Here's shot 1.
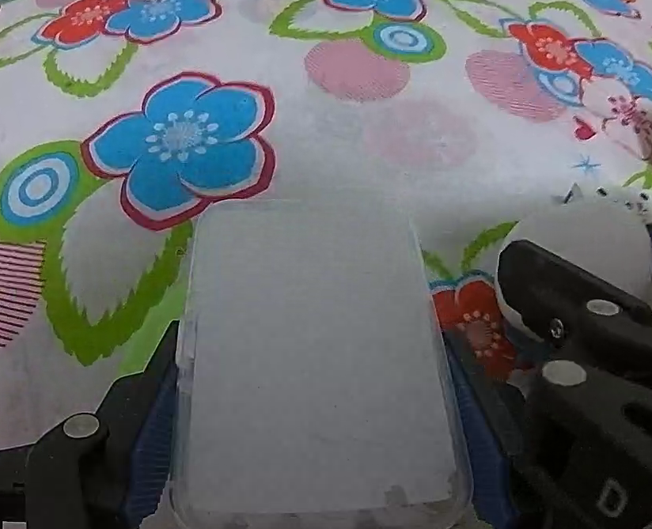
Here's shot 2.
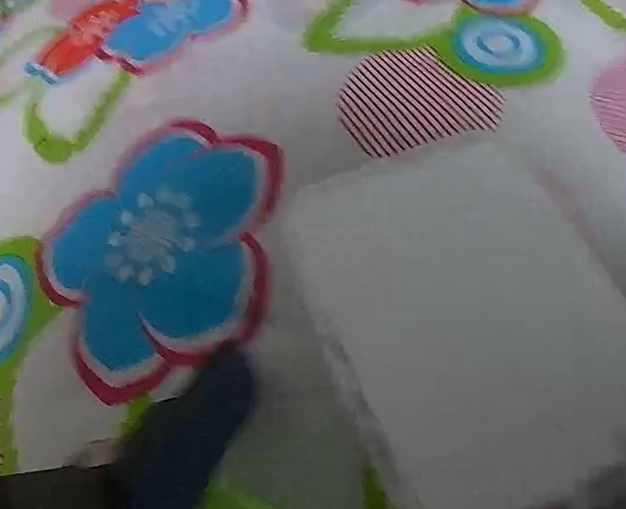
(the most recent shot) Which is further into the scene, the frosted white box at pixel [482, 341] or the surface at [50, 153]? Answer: The surface at [50, 153], it's more distant.
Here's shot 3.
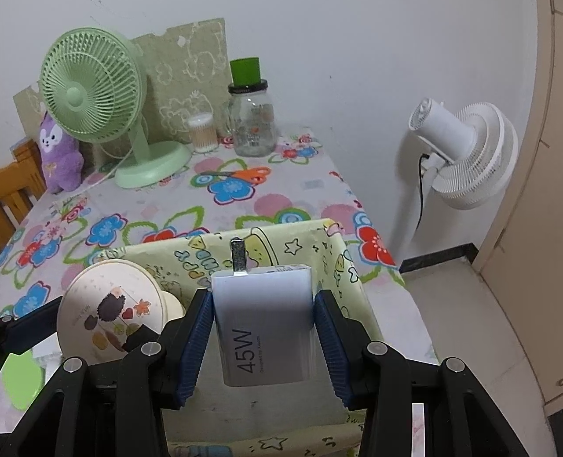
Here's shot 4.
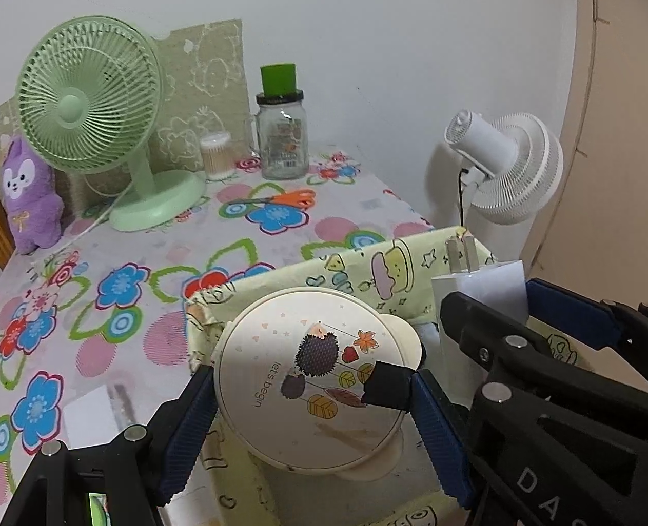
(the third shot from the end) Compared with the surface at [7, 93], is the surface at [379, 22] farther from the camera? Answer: no
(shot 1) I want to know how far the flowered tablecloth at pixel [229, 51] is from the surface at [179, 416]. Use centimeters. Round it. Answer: About 20cm apart.
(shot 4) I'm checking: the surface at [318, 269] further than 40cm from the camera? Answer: no
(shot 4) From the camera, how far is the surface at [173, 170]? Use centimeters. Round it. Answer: About 51cm from the camera.
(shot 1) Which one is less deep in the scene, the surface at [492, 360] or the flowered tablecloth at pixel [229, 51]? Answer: The surface at [492, 360], I think.
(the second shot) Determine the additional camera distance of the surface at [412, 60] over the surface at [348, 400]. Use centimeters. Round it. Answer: About 6cm further away.
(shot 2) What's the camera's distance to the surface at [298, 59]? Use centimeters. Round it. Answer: Maybe 18cm.
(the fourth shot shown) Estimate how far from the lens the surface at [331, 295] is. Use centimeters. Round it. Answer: Somewhere near 13cm.
